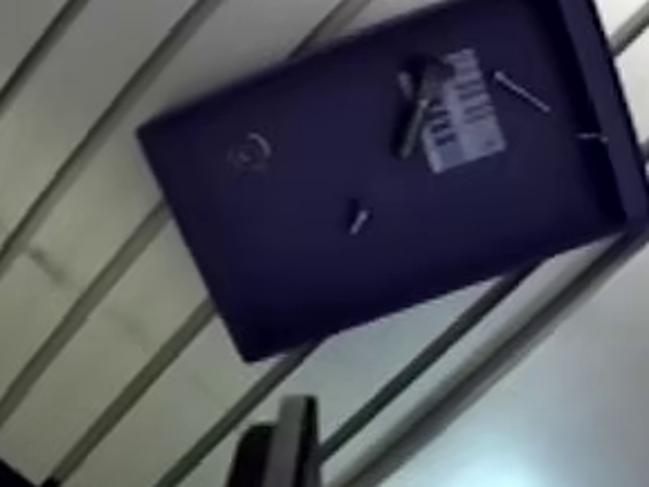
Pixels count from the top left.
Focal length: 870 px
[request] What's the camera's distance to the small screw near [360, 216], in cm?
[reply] Looks like 40.7 cm.
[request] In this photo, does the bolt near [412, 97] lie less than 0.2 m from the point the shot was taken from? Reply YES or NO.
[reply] NO
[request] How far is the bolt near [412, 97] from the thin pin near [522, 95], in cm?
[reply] It comes to 5.1 cm.
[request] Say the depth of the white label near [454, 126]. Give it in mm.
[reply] It's about 396 mm away.
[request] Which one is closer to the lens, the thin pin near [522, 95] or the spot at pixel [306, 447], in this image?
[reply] The spot at pixel [306, 447], by the look of it.
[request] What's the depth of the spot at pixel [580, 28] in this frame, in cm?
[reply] The spot at pixel [580, 28] sits about 35.6 cm away.
